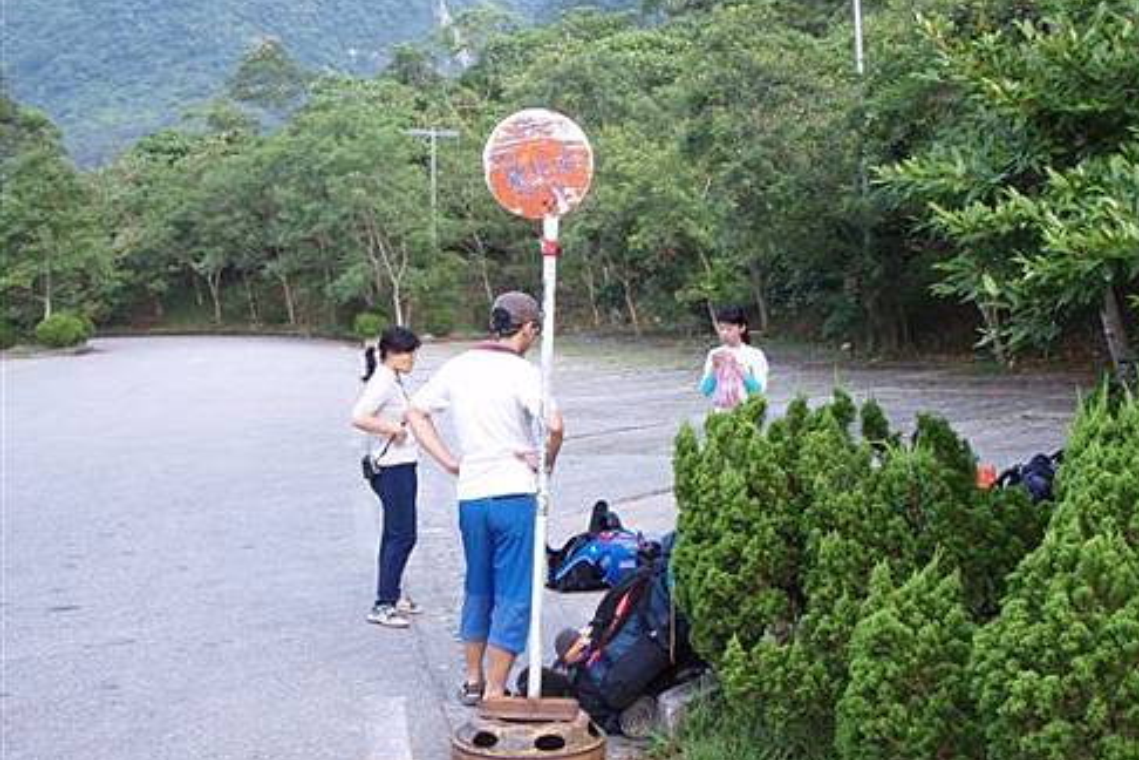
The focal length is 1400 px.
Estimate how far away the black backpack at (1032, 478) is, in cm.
571.1
